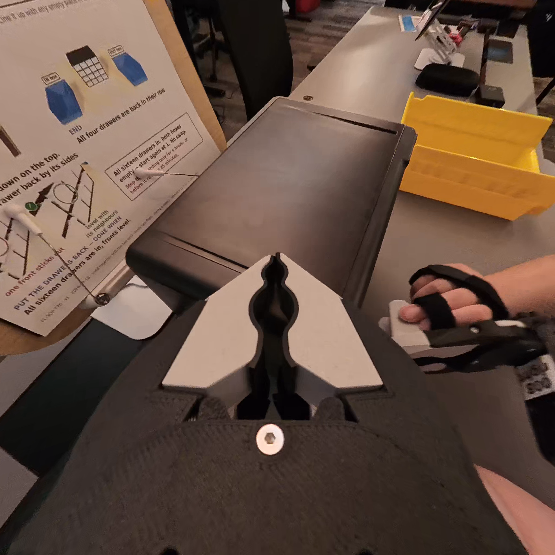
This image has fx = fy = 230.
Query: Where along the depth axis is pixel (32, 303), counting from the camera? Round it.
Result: In camera coordinates, pixel (32, 303) has a depth of 0.19 metres.
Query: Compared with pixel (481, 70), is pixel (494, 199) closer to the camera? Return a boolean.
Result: true
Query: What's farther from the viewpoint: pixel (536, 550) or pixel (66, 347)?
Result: When pixel (536, 550) and pixel (66, 347) are compared by camera distance, the farther is pixel (66, 347).
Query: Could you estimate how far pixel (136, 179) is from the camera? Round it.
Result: From where the picture was taken, pixel (136, 179) is about 0.24 metres away.
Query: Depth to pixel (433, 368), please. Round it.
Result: The distance from the camera to pixel (433, 368) is 0.24 metres.
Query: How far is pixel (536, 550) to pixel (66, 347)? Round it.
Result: The estimated distance from pixel (66, 347) to pixel (536, 550) is 0.54 metres.
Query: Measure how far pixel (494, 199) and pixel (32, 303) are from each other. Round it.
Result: The direct distance between pixel (494, 199) and pixel (32, 303) works out to 0.68 metres.
